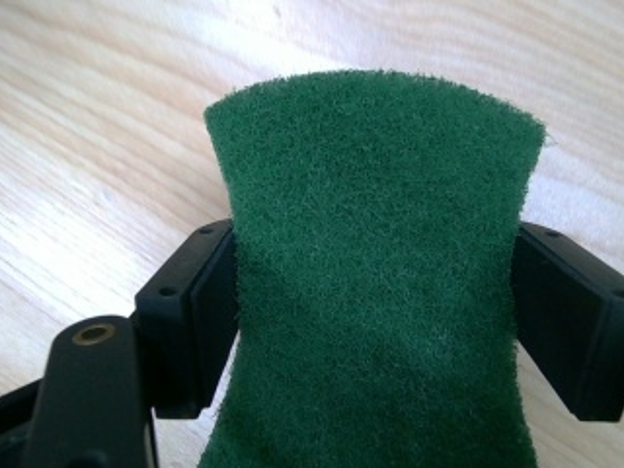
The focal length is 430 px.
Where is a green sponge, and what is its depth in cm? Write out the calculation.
Position in the image: (377, 160)
Opposite edges: (239, 268), (508, 271)
Apparent size = √((508 - 239)² + (271 - 268)²) = 269 px
Real size ≈ 5.5 cm
Distance = focal length × real size / apparent size = 430 × 5.5 / 269 = 8.8 cm
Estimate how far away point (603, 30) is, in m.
0.14
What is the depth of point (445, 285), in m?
0.08
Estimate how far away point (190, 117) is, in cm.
12.9
